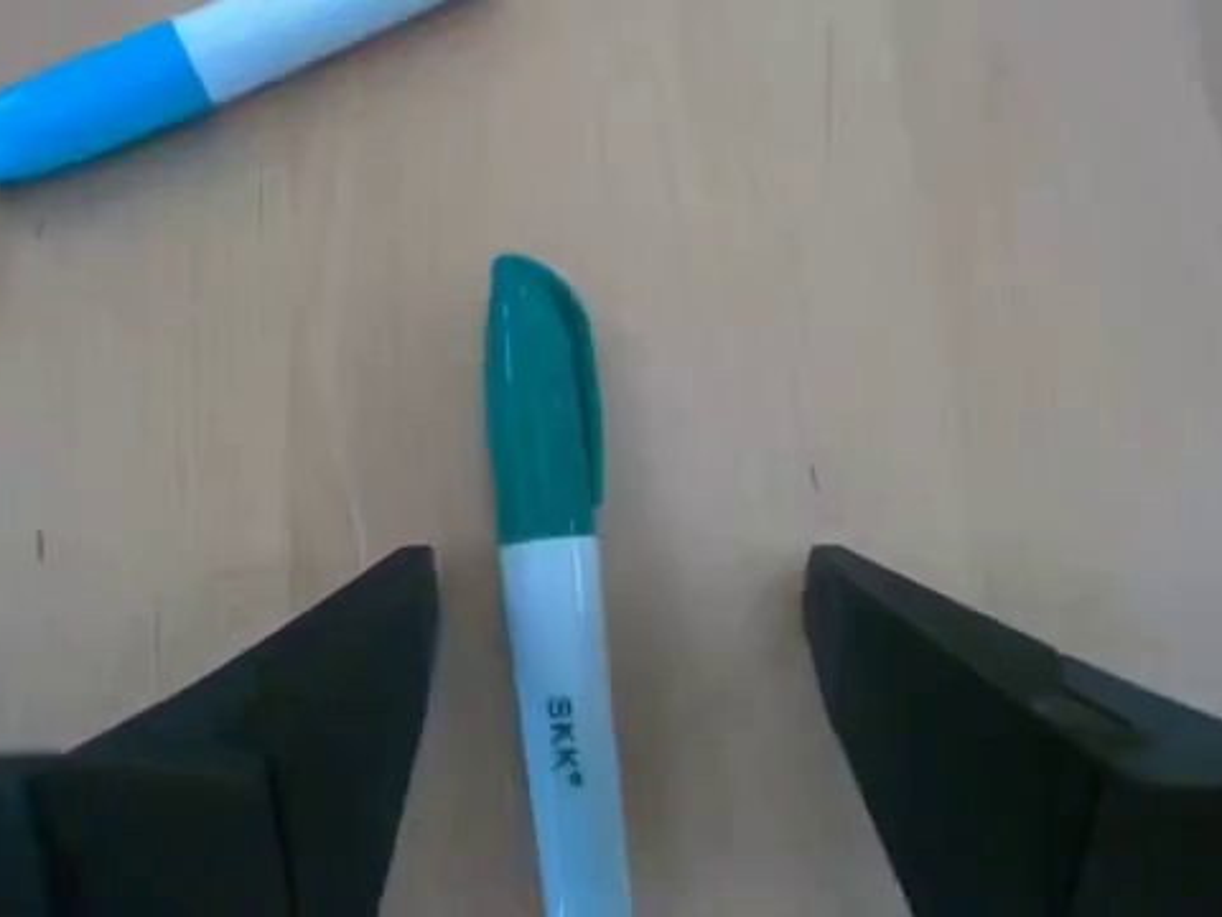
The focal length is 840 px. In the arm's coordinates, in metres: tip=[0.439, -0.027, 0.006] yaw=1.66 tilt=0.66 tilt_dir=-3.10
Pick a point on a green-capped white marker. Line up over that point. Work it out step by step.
Green-capped white marker: pixel (548, 510)
Going straight down, the gripper lands at: (607, 598)
Offset right in the image ≈ -0.008 m
Offset up in the image ≈ 0.009 m
Image right, in the arm's axes = (cos(yaw), sin(yaw)) = (cos(1.66), sin(1.66)) = (-0.089, 0.996)
Image up, in the arm's axes = (-sin(yaw), cos(yaw)) = (-0.996, -0.089)
Move = offset right · image right + offset up · image up = -0.008 · (-0.089, 0.996) + 0.009 · (-0.996, -0.089) = (-0.008, -0.009) m
Target = tip + move = (0.439, -0.027) + (-0.008, -0.009) = (0.431, -0.036) m
Length of the move = √((-0.008)² + (-0.009)²) = 0.012 m
Lined up before the move (within 0.02 m)? 0.012 < 0.02, so yes
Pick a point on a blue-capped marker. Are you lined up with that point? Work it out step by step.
Blue-capped marker: pixel (151, 92)
Going straight down, the gripper lands at: (607, 598)
Offset right in the image ≈ -0.061 m
Offset up in the image ≈ 0.065 m
Image right, in the arm's axes = (cos(yaw), sin(yaw)) = (cos(1.66), sin(1.66)) = (-0.089, 0.996)
Image up, in the arm's axes = (-sin(yaw), cos(yaw)) = (-0.996, -0.089)
Move = offset right · image right + offset up · image up = -0.061 · (-0.089, 0.996) + 0.065 · (-0.996, -0.089) = (-0.059, -0.067) m
Target = tip + move = (0.439, -0.027) + (-0.059, -0.067) = (0.380, -0.094) m
Length of the move = √((-0.059)² + (-0.067)²) = 0.089 m
Lined up (within 0.02 m)? 0.089 ≥ 0.02, so no
